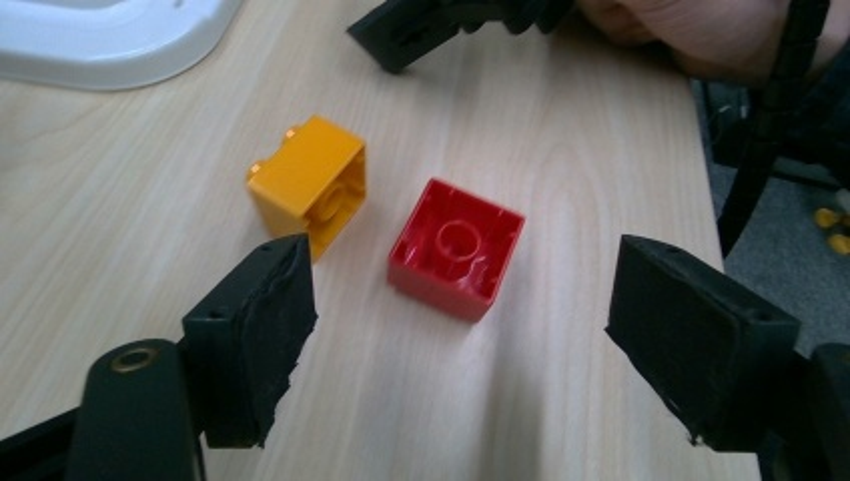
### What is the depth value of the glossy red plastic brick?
12.7 centimetres

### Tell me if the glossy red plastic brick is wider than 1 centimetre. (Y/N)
Y

